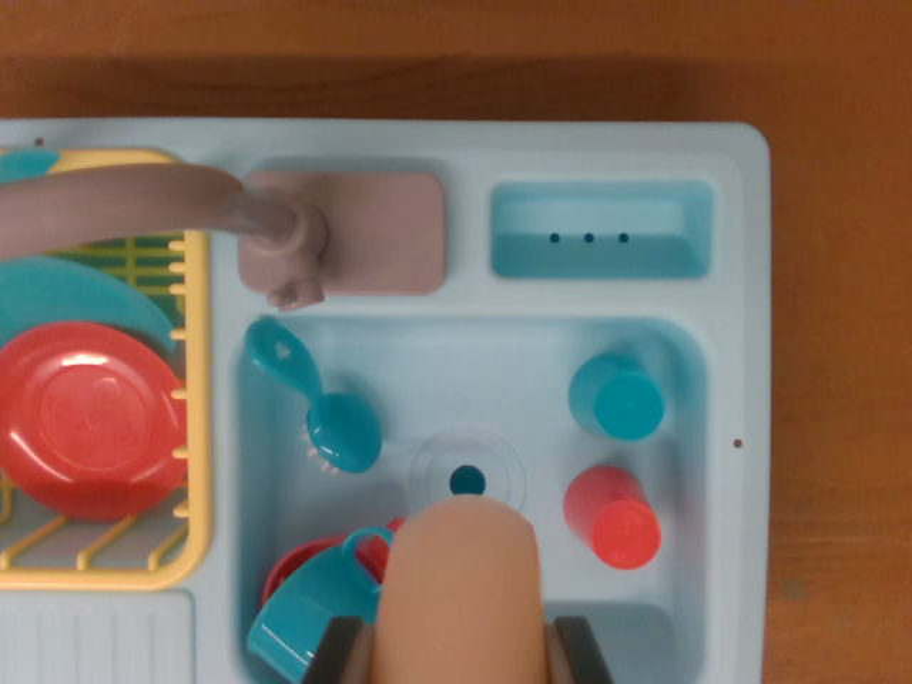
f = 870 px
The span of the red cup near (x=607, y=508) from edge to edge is 3.6 cm.
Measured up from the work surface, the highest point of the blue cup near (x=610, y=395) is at 9.5 cm.
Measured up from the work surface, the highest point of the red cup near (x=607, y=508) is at 9.7 cm.
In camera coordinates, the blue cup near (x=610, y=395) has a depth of 37.3 cm.
